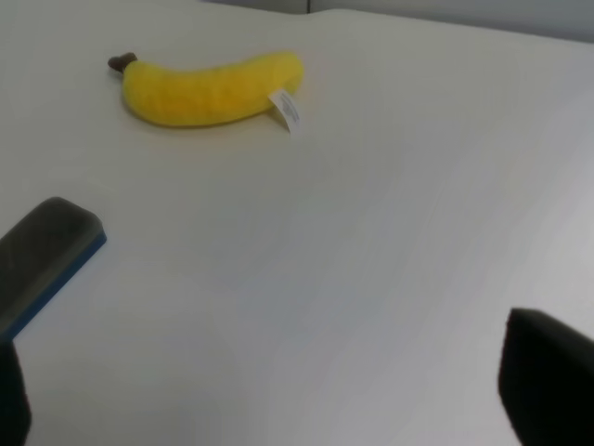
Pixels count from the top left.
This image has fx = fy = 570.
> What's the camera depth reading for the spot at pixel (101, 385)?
0.365 meters from the camera.
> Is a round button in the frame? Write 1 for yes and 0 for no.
0
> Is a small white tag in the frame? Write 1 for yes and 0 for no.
1
